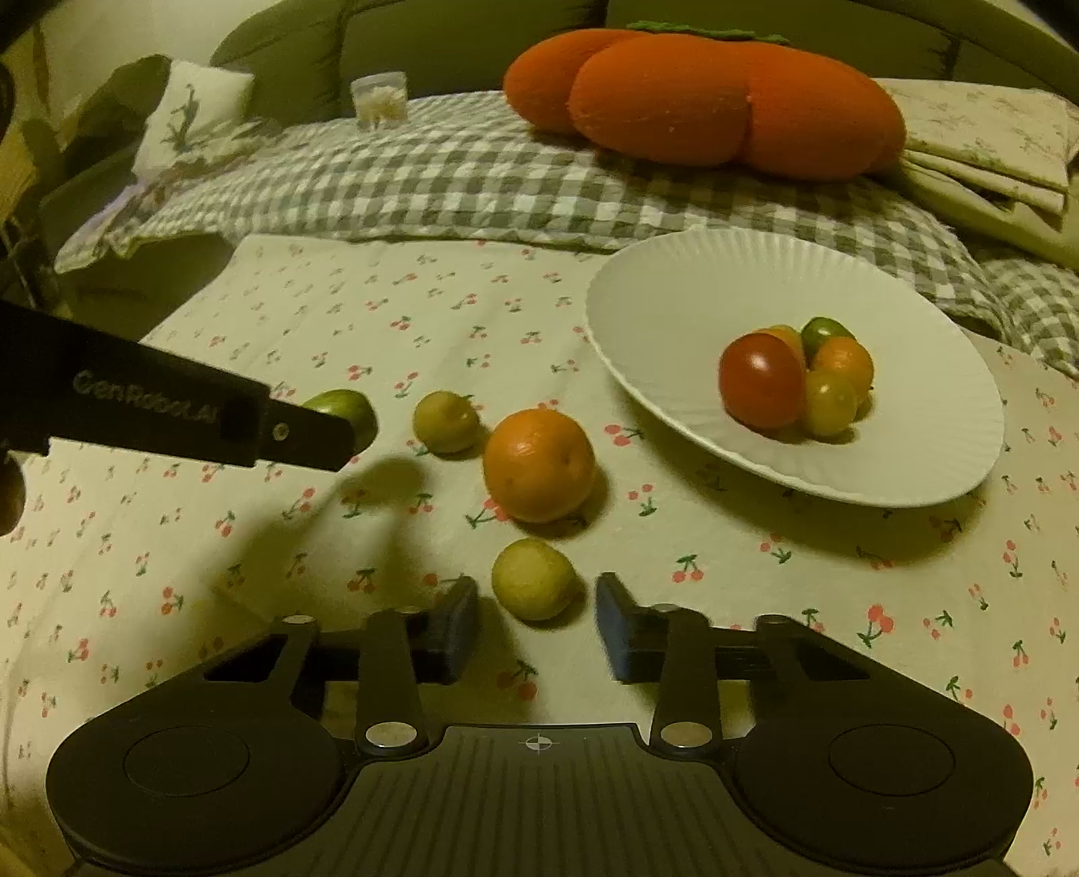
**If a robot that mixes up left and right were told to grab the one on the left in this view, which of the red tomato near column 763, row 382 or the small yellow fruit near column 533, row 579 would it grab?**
the red tomato

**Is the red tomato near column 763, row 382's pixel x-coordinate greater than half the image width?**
yes

